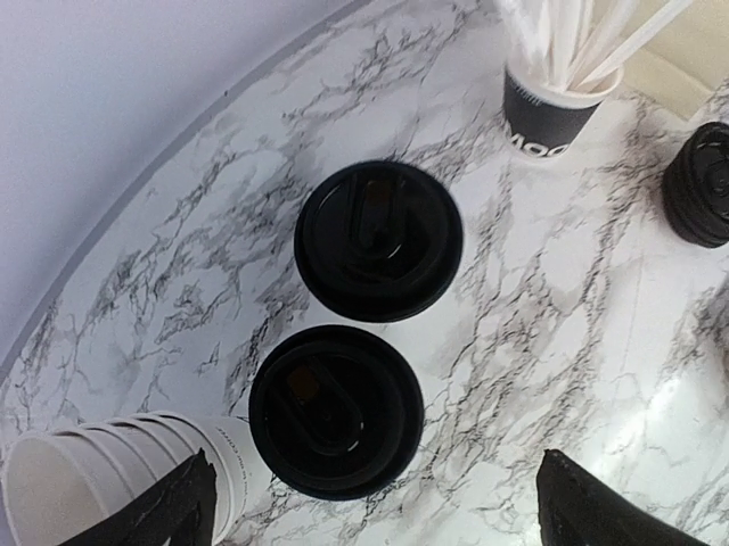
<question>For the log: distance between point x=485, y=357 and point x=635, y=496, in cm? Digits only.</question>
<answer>18.3</answer>
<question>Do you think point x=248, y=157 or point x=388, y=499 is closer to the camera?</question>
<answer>point x=388, y=499</answer>
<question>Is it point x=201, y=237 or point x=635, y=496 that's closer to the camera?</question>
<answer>point x=635, y=496</answer>
